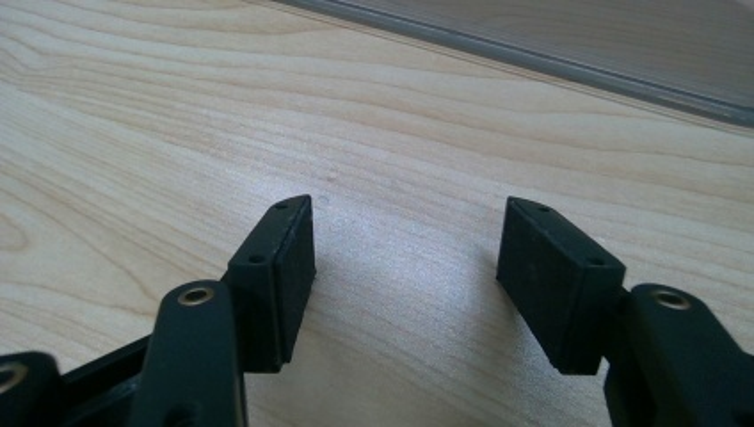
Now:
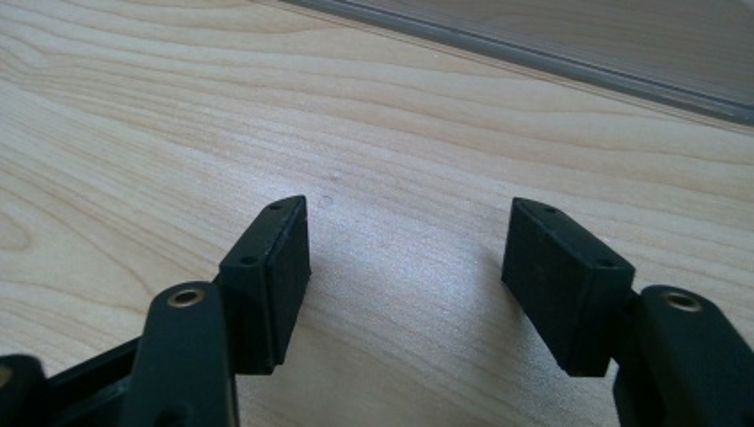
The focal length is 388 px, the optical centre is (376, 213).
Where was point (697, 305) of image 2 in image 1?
[686, 303]
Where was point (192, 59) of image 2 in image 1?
[190, 60]
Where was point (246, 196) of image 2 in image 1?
[242, 197]
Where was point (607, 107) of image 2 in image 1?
[603, 108]
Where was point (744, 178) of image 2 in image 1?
[739, 179]
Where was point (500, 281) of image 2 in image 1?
[495, 281]
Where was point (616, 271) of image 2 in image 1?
[606, 269]
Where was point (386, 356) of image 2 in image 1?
[381, 356]
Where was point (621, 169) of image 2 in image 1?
[617, 170]
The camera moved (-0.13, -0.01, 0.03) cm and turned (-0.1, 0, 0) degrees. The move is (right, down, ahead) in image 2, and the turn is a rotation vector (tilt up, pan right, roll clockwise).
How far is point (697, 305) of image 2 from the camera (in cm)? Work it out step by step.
Same point in image 1: (686, 303)
Lens distortion: small
Without the rotation = (686, 303) rotated by (0.1, 0, 0) degrees = (686, 302)
Shift in x = 686 - 697 = -11 px
Pixels from centre = 686 - 376 = 310 px
Depth = (focal length * move right - pixels from centre * move ahead) / shift = (388 * (-0.13) - 310 * 0.03) / (-11) = (-50.44 - 9.3) / (-11) = -59.74 / (-11) = 5.4 cm
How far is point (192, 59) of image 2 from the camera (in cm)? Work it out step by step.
Same point in image 1: (190, 60)
Lens distortion: small
Without the rotation = (190, 60) rotated by (0.1, 0, 0) degrees = (190, 59)
Shift in x = 190 - 192 = -2 px, too small to triangulate
Depth ≈ 15.4 cm
